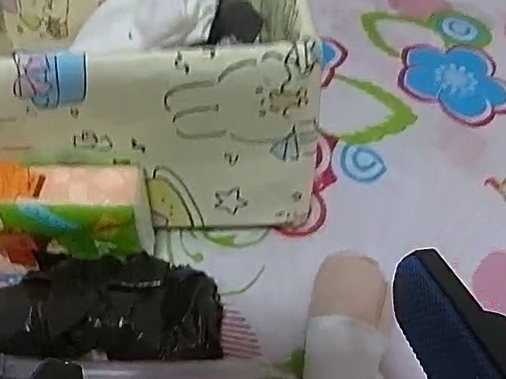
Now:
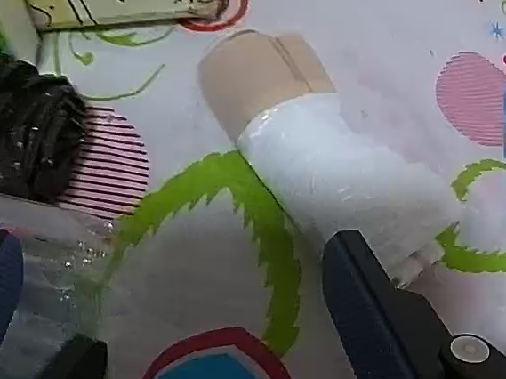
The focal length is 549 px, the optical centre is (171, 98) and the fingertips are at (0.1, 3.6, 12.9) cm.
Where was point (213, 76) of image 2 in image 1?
[324, 292]
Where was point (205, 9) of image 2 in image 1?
[298, 220]
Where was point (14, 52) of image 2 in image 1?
[146, 255]
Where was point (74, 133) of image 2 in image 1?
[219, 322]
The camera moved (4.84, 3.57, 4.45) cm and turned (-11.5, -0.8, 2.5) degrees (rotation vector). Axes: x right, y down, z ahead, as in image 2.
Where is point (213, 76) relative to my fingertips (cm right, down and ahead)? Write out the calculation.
Match in image 1: (324, 292)
Lens distortion: too large to triangulate
Estimated depth ≈ 17.5 cm
Right of the camera = (x - centre x) · depth / focal length = (213 - 171) · 17.5 / 549 = 1.3 cm
Down from the camera = (y - centre y) · depth / focal length = (76 - 98) · 17.5 / 549 = -0.7 cm
Offset = (right, down, depth) - fingertips = (1.3, -0.7, 17.5) - (0.1, 3.6, 12.9) = (1.2, -4.3, 4.6) cm
Is that point where the fingertips would close? no
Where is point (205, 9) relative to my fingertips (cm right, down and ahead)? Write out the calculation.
Match in image 1: (298, 220)
Lens distortion: small
With the camera's turn undone = (298, 220) rotated by (11.5, 0.8, -2.5) degrees = (306, 102)
Shift in x = 306 - 205 = 101 px
Pixels from centre = 306 - 171 = 135 px
Depth = (focal length · move right - pixels from centre · move ahead) / shift = (549 · 4.84 - 135 · 4.45) / 101 = (2657.16 - 600.75) / 101 = 2056.41 / 101 = 20.4 cm
Right of the camera = (x - centre x) · depth / focal length = (205 - 171) · 20.4 / 549 = 1.3 cm
Down from the camera = (y - centre y) · depth / focal length = (9 - 98) · 20.4 / 549 = -3.3 cm
Offset = (right, down, depth) - fingertips = (1.3, -3.3, 20.4) - (0.1, 3.6, 12.9) = (1.2, -6.9, 7.5) cm
Is that point where the fingertips would close? no
